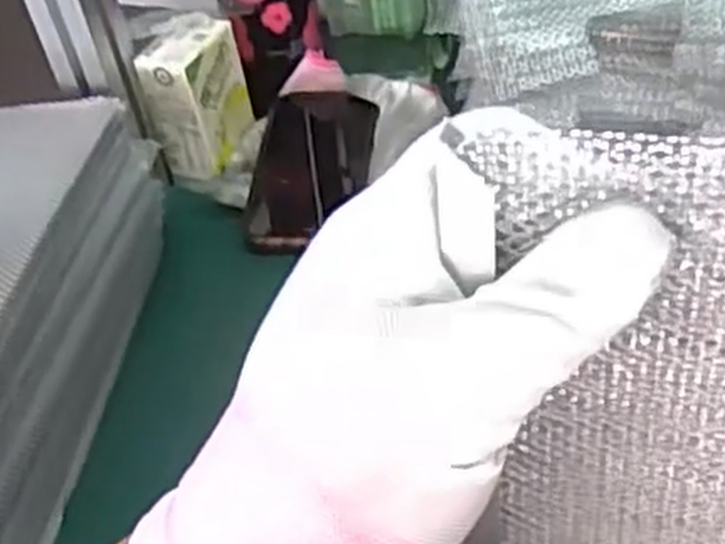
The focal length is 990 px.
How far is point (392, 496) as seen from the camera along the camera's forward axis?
19.3 cm

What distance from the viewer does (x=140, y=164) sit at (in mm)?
681

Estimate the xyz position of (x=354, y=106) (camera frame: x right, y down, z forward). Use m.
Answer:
(-0.004, -0.127, 0.809)

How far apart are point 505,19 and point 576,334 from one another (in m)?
0.38

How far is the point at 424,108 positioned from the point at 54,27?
25.5 cm

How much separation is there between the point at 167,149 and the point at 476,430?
0.61 metres

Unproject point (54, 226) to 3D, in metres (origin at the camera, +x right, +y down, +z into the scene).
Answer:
(-0.175, -0.024, 0.598)

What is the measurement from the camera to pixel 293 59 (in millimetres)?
807

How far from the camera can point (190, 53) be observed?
0.72 metres

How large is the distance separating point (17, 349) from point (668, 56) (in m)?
0.40

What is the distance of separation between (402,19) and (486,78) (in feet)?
0.99

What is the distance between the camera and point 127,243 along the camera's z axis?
65.8cm

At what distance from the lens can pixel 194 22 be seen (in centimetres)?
74.5

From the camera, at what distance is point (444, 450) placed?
190 mm

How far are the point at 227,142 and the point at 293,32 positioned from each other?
0.11m

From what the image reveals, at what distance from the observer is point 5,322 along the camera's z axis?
1.784 feet

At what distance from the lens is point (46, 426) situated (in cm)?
55.6

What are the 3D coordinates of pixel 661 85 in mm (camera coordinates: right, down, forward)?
(179, -110, 594)
